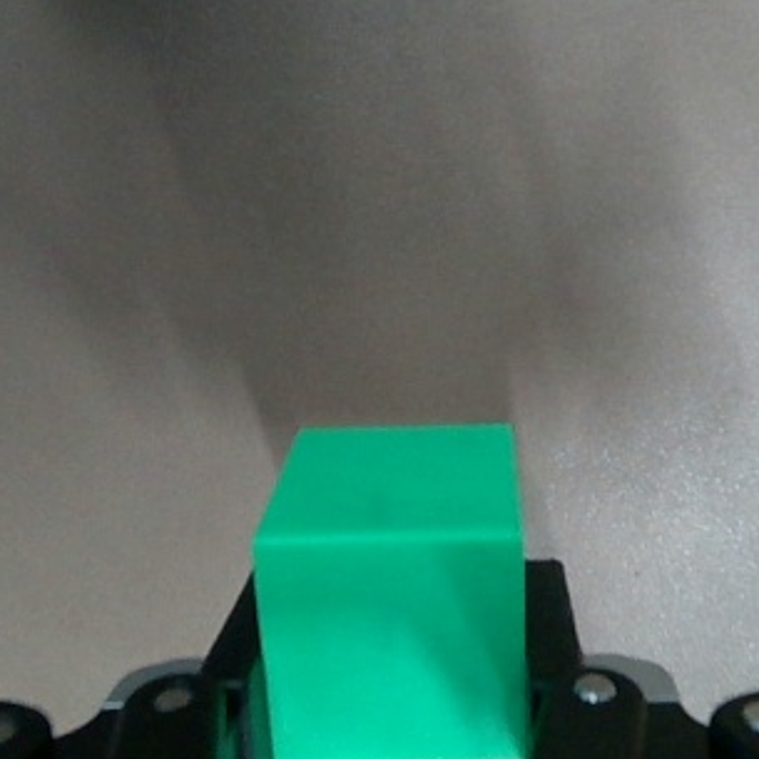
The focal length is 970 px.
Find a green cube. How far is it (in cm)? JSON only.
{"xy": [394, 620], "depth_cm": 12.4}
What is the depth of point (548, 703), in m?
0.113
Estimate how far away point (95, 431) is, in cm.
20.1
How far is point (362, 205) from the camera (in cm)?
19.0
